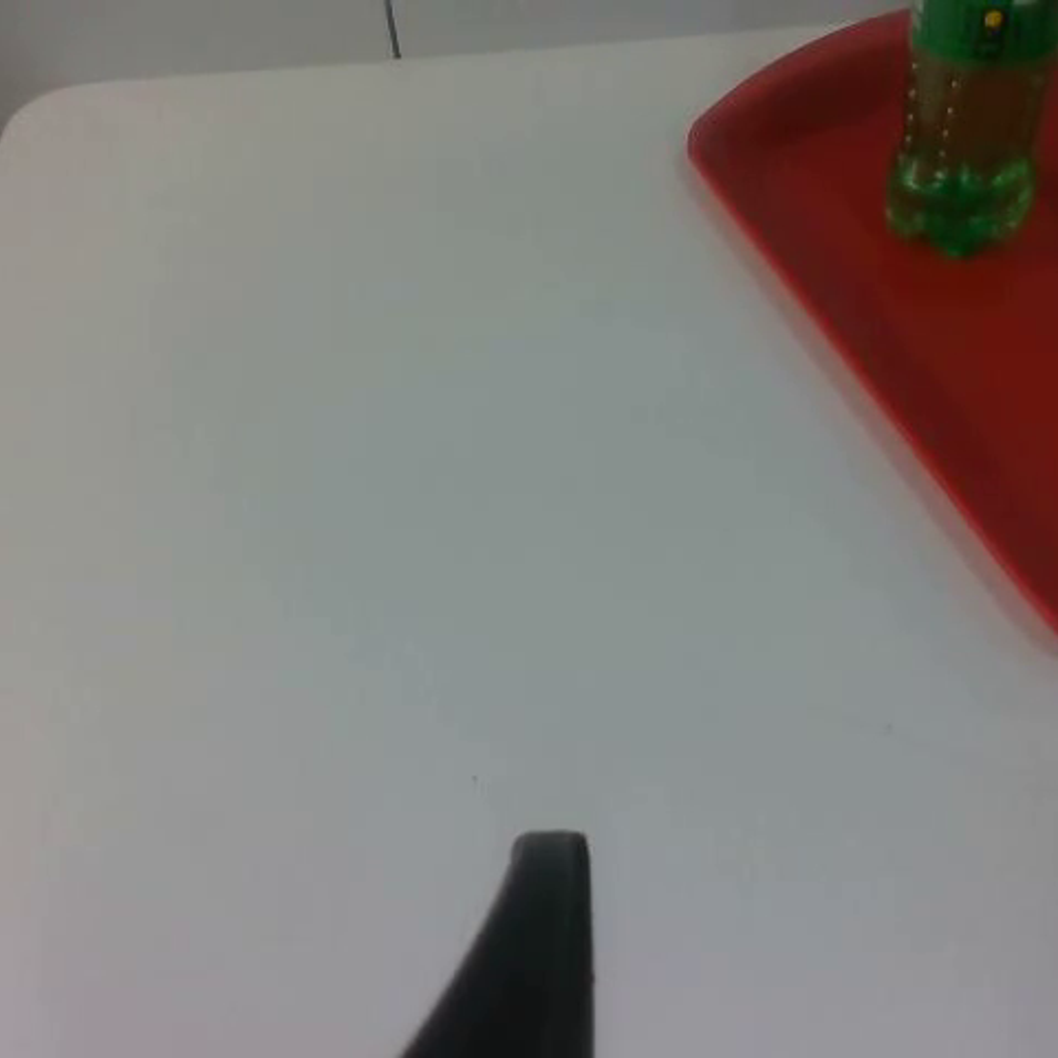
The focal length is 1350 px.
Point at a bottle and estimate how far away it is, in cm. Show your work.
Location: (966, 133)
Edges: (904, 113), (1038, 132)
Apparent size = sqrt((1038 - 904)^2 + (132 - 113)^2) = 135 px
Actual size ≈ 5.4 cm
Depth = focal length * actual size / apparent size = 1350 * 5.4 / 135 = 54.0 cm
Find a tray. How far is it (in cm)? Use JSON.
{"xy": [1054, 441], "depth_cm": 52.4}
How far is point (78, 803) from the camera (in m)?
0.456
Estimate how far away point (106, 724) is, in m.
0.476
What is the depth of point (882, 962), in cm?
39.9
